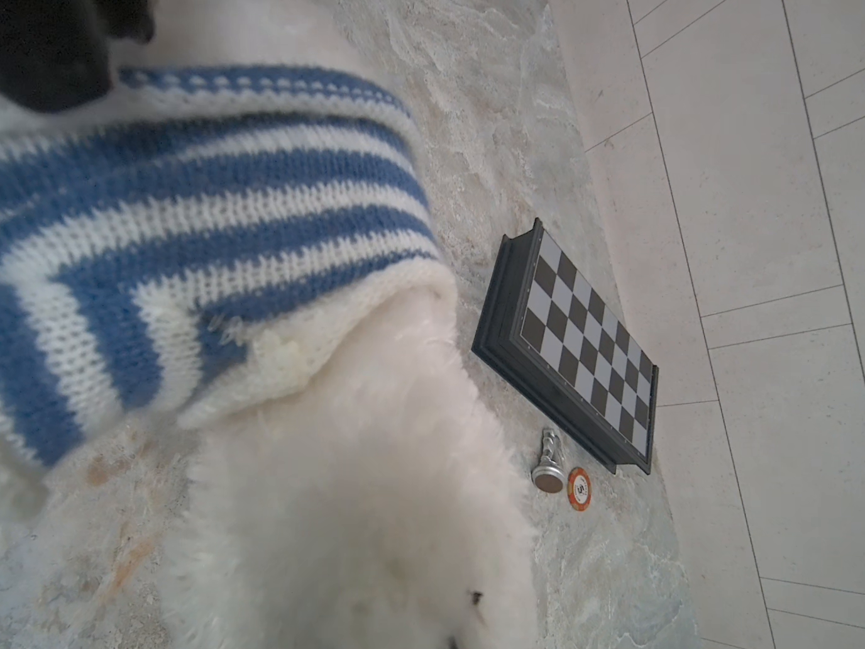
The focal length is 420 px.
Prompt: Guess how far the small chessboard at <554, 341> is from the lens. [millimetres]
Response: 374 millimetres.

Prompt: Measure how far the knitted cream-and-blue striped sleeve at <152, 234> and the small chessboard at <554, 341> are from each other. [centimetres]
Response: 34.9 centimetres.

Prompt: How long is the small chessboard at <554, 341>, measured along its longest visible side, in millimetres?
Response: 254 millimetres.

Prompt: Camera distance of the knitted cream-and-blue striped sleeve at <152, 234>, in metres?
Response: 0.077 metres.

